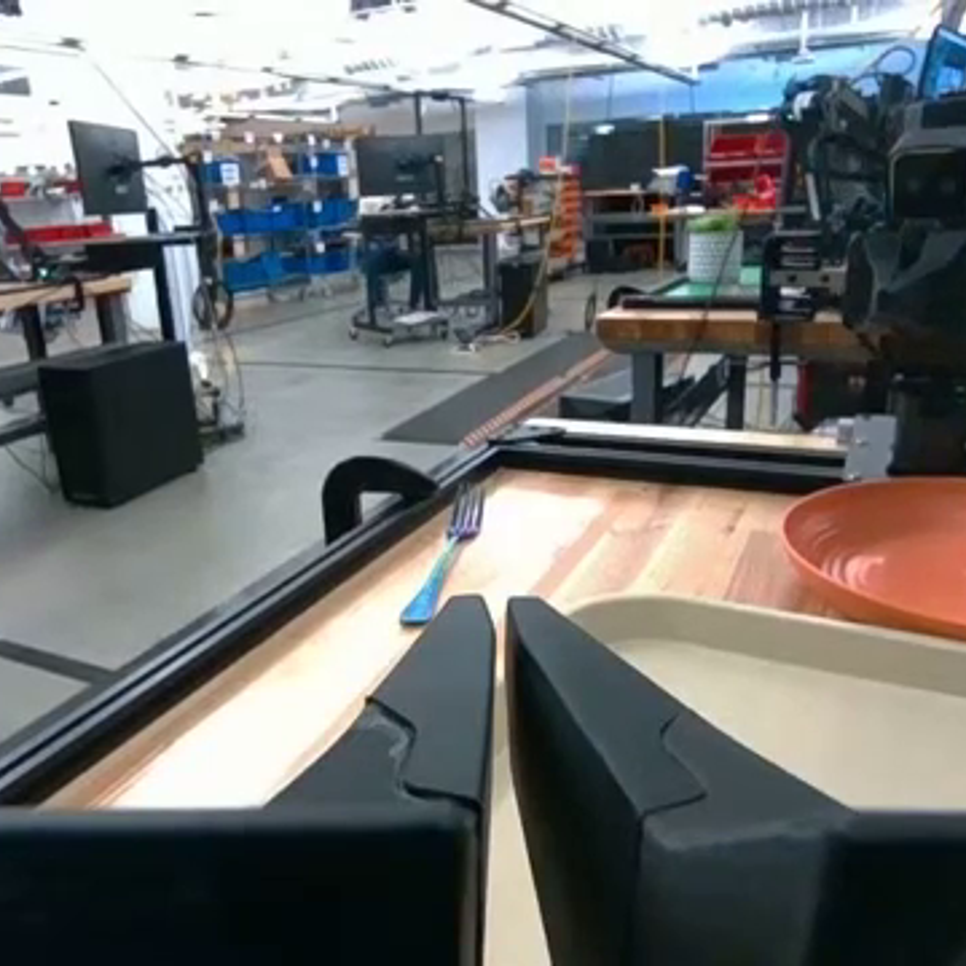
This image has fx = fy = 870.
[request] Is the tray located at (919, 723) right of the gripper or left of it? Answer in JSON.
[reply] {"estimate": "right"}
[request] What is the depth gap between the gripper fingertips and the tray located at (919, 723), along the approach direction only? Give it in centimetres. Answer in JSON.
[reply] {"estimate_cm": 25.0}
